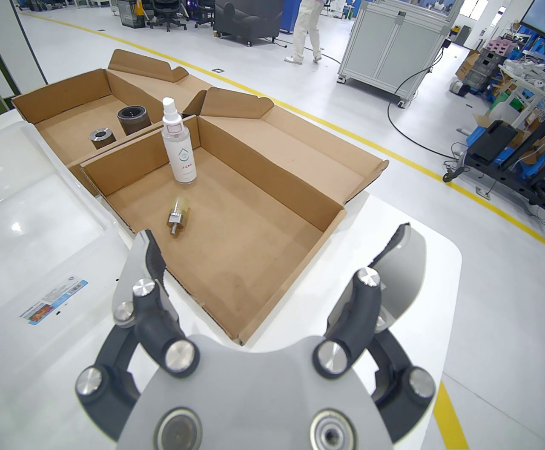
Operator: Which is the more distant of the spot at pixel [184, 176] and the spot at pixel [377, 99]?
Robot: The spot at pixel [377, 99]
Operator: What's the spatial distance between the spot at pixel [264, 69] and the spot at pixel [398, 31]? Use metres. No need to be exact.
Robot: Approximately 1.6 m
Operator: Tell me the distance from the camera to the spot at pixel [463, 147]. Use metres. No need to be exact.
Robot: Approximately 2.0 m
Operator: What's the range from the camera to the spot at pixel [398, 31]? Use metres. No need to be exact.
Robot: Approximately 2.1 m
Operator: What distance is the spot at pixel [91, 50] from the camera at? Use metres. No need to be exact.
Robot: Approximately 2.4 m
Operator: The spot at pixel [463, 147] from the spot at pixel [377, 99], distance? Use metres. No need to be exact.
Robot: Approximately 1.1 m
